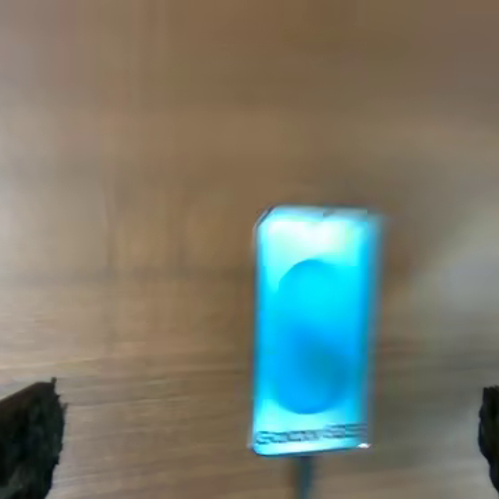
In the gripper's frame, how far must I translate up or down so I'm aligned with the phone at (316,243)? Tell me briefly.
You'd move 4.0 cm down.
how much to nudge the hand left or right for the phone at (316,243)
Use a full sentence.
Centering the tool tip on the phone calls for a sideways translation of 2.2 cm right.
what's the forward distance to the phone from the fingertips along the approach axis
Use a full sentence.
Along where the gripper points, the separation between its tips and the phone is 16.9 cm.
